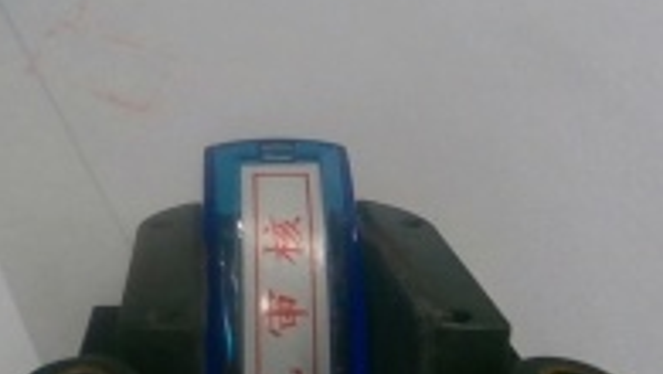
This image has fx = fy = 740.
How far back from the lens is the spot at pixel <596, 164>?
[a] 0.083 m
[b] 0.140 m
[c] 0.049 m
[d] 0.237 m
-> d
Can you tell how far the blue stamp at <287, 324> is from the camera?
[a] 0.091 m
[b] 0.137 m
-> a
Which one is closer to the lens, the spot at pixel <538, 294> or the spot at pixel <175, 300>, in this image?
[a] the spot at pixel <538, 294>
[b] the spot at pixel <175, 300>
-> b
